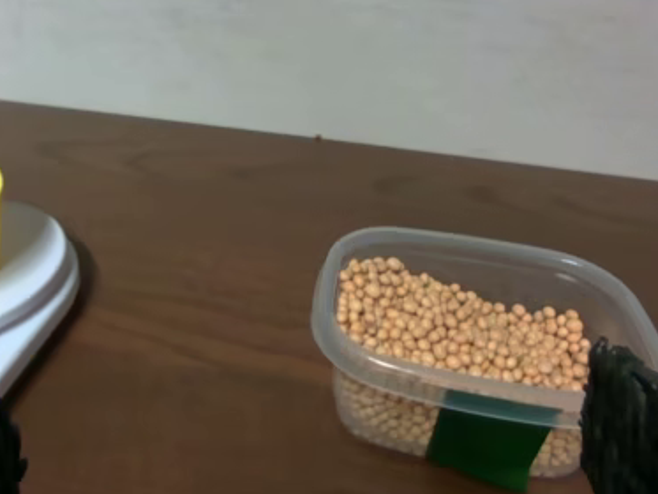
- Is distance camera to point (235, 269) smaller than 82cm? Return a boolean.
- True
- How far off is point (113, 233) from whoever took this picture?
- Point (113, 233) sits about 0.431m away.
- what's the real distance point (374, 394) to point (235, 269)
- 0.177m or so.
